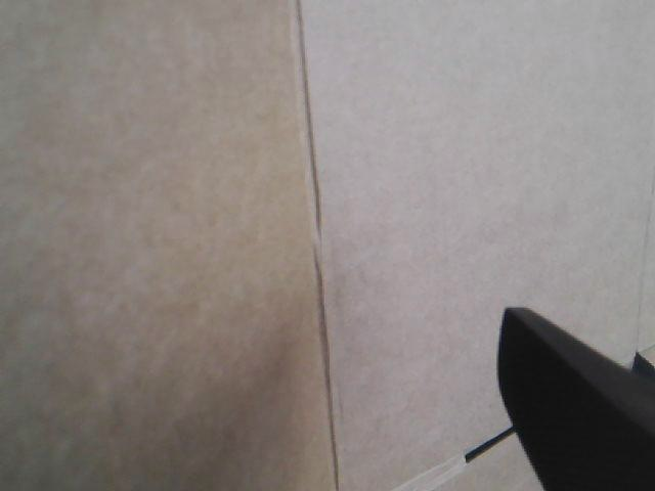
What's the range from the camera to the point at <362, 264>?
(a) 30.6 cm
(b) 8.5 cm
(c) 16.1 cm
(c) 16.1 cm
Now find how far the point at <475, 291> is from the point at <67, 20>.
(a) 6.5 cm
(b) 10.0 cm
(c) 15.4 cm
(c) 15.4 cm
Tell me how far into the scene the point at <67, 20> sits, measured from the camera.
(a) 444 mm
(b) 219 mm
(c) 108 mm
(c) 108 mm
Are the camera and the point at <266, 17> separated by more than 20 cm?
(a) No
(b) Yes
(a) No
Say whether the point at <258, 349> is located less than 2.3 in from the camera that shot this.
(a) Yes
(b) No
(b) No
